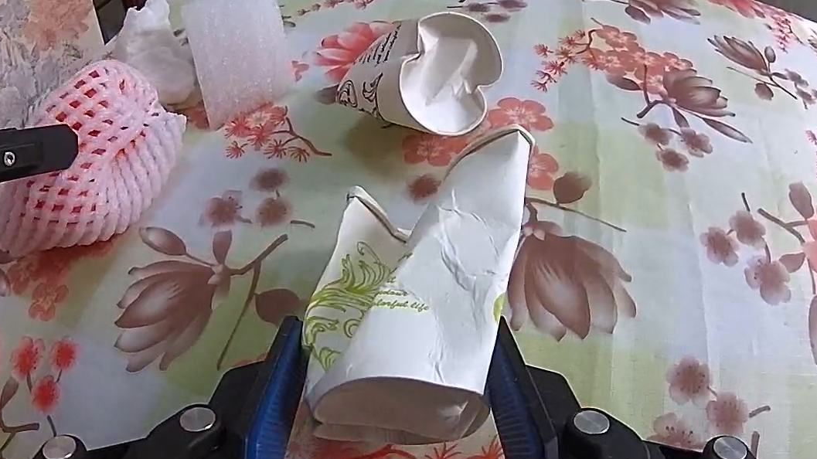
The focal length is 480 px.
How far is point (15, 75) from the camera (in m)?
0.476
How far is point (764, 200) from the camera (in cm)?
17.7
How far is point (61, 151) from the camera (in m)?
0.154
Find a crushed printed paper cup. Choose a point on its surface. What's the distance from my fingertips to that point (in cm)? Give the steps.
Where the fingertips would meet: at (396, 345), depth ≈ 12.9 cm
Crushed printed paper cup: at (426, 74), depth ≈ 18.1 cm
Forward = object depth - fingertip depth = 18.1 - 12.9 = 5.2 cm
Right of the fingertips ≈ 1.2 cm
Down from the fingertips ≈ -9.1 cm
Total distance = √(forward² + right² + down²) = √(5.2² + 1.2² + (-9.1)²) = 10.5 cm
